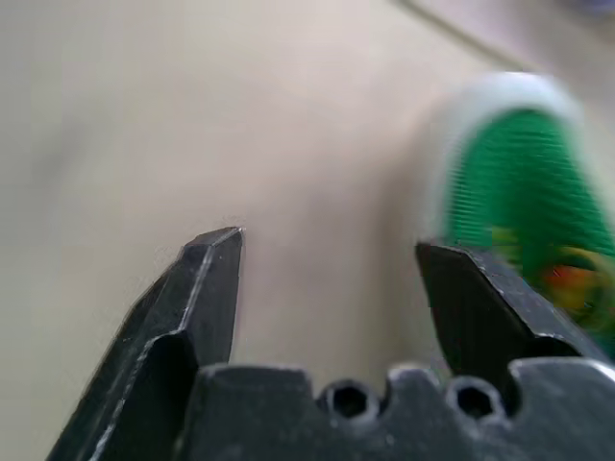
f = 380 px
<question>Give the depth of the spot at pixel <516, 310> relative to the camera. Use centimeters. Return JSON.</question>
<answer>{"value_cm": 6.3}</answer>
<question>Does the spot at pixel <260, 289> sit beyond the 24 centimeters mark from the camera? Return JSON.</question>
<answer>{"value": false}</answer>
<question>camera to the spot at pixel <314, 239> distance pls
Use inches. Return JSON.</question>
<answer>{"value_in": 4.5}</answer>
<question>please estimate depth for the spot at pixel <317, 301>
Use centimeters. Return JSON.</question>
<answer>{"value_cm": 10.9}</answer>
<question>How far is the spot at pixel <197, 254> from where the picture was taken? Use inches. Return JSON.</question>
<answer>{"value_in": 3.1}</answer>
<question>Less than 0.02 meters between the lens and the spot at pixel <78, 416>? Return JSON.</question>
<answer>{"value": false}</answer>
